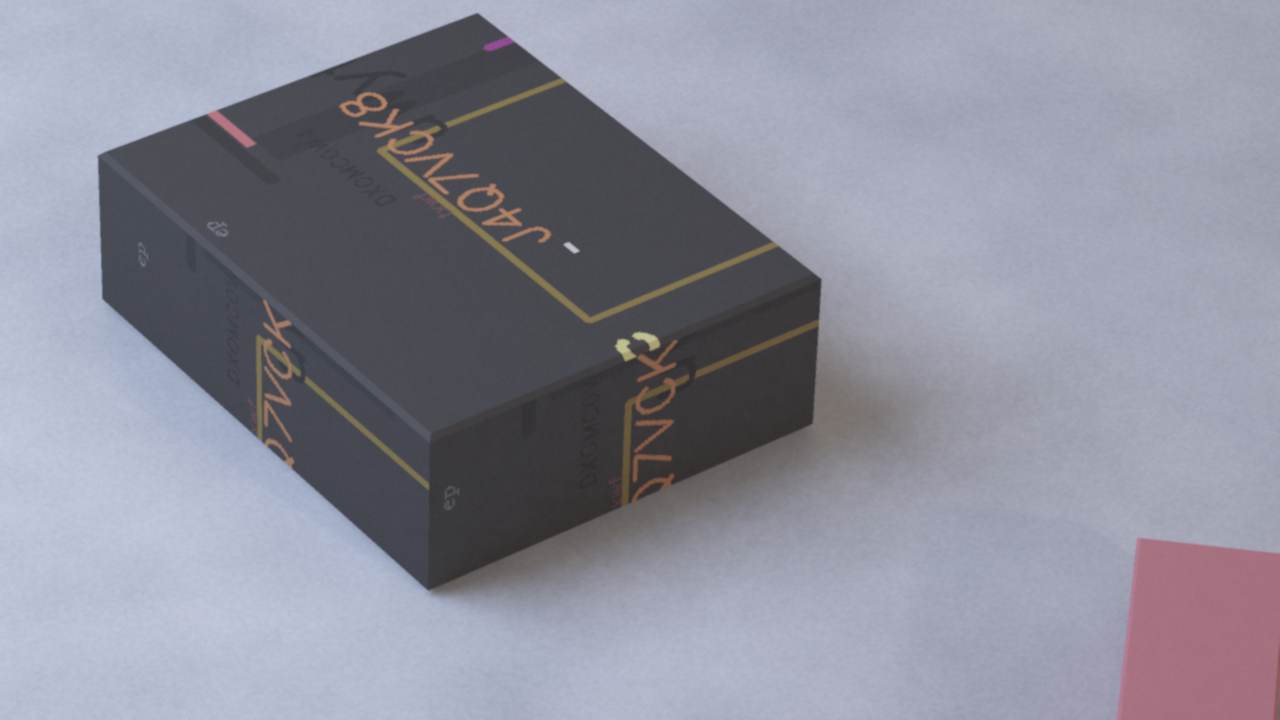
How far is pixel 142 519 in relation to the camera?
78.6 centimetres

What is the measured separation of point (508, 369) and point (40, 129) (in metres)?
0.124

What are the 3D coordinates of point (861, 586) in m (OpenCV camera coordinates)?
(0.031, 0.031, 0.779)

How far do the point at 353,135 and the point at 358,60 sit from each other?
2.0 centimetres

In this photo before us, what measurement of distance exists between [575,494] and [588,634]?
0.93 inches

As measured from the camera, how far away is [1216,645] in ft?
2.440

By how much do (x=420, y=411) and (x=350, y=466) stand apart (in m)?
0.021

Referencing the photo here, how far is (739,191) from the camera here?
2.807 feet

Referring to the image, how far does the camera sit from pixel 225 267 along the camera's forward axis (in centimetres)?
79.0

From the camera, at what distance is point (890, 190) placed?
85.7 cm

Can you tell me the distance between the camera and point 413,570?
2.542 ft

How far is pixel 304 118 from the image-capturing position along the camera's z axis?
0.819m

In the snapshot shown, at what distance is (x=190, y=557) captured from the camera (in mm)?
779

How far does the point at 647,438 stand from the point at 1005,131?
112mm

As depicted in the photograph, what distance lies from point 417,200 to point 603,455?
5.0cm

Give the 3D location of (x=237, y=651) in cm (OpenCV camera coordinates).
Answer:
(-5.5, 4.0, 76.3)

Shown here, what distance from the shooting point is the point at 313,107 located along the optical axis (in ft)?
2.695

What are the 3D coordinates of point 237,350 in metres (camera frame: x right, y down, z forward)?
(-0.057, -0.001, 0.796)
